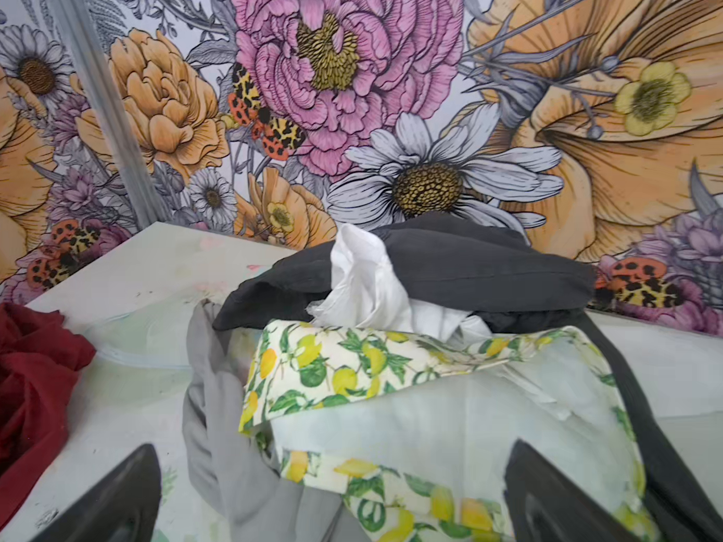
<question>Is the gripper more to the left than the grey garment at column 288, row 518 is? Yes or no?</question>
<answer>No</answer>
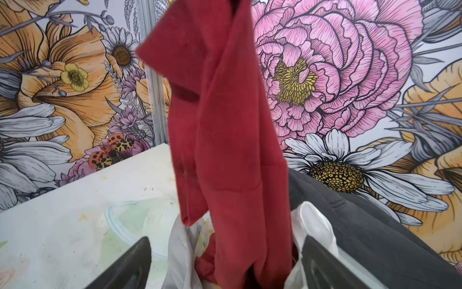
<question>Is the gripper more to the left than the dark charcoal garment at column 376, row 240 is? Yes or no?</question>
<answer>Yes</answer>
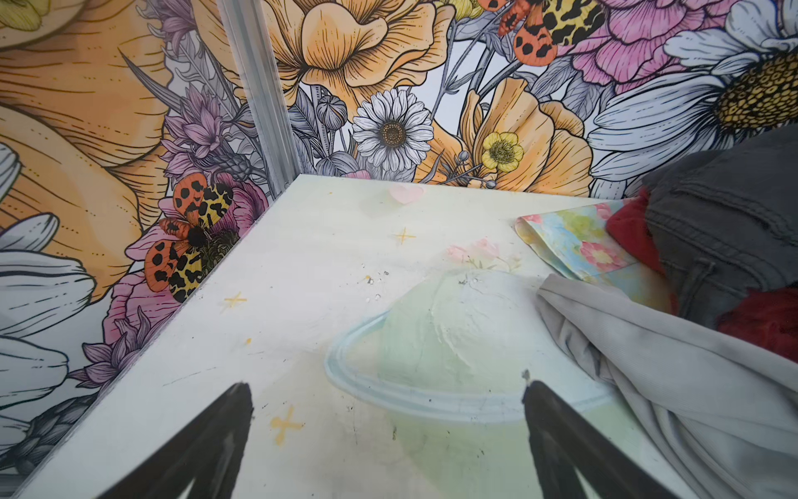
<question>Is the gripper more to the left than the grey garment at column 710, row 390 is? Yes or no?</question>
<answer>Yes</answer>
